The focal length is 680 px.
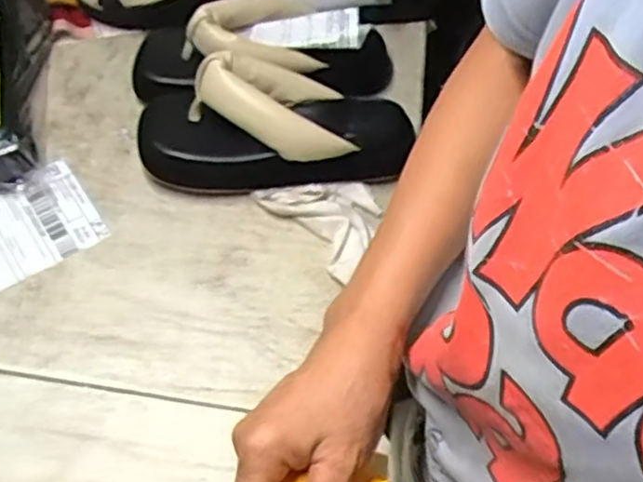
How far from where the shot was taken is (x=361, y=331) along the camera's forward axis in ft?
1.113

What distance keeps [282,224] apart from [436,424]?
28.0 centimetres

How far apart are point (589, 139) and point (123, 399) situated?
1.364 feet

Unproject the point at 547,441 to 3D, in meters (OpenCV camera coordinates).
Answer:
(0.083, 0.073, 0.254)

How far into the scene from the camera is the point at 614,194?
202 mm

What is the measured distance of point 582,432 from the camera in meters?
0.232

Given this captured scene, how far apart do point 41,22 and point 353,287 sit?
1.563ft

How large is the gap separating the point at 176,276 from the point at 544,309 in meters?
0.393

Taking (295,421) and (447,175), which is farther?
(447,175)

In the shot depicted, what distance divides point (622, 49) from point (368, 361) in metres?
0.188

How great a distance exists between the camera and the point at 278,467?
31.1cm

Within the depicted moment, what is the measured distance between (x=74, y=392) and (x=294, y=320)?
178mm

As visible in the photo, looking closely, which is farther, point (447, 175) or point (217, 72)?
point (217, 72)

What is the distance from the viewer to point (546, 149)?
0.232m

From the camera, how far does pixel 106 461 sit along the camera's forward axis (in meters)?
0.496

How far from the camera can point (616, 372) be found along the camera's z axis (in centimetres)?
21.0

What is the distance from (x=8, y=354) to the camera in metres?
0.523

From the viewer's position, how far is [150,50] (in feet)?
2.275

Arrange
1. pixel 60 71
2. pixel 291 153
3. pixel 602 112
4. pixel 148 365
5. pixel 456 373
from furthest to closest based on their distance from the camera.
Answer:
pixel 60 71 → pixel 291 153 → pixel 148 365 → pixel 456 373 → pixel 602 112

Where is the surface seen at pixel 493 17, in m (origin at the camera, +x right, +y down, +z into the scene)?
(0.085, -0.110, 0.331)

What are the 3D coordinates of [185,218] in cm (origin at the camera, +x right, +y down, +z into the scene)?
(-12.2, -2.1, 60.3)

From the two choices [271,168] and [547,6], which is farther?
[271,168]

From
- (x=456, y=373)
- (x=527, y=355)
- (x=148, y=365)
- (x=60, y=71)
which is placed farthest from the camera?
(x=60, y=71)
